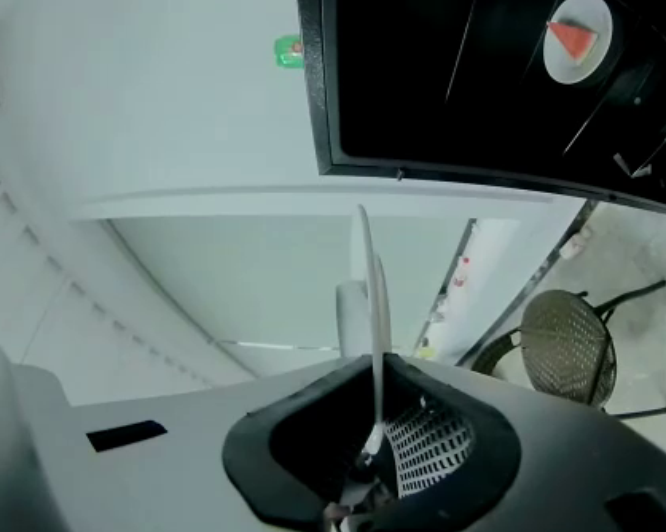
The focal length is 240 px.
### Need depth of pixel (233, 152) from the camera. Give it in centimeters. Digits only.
67.8

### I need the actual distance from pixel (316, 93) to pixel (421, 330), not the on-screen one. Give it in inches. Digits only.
75.5

